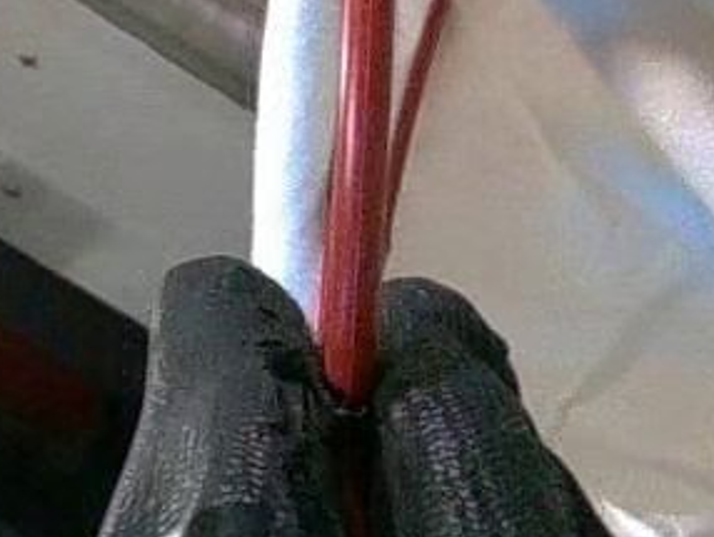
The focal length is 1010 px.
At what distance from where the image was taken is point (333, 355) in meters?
0.08

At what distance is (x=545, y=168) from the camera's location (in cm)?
17.3

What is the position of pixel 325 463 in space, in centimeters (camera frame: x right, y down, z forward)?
(-0.2, 1.3, 6.7)

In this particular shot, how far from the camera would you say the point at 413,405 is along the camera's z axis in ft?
0.24

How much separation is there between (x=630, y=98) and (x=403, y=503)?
9.3 centimetres

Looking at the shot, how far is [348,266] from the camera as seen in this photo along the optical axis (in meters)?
0.08

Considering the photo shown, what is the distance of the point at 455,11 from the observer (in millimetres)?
159

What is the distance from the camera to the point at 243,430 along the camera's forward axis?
0.214ft

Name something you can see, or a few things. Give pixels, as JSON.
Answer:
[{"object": "red wire", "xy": [358, 258]}]

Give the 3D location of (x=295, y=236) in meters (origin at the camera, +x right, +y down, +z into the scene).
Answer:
(-0.008, -0.004, 0.130)

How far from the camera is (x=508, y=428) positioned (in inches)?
2.81

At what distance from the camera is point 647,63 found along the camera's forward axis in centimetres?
14.1
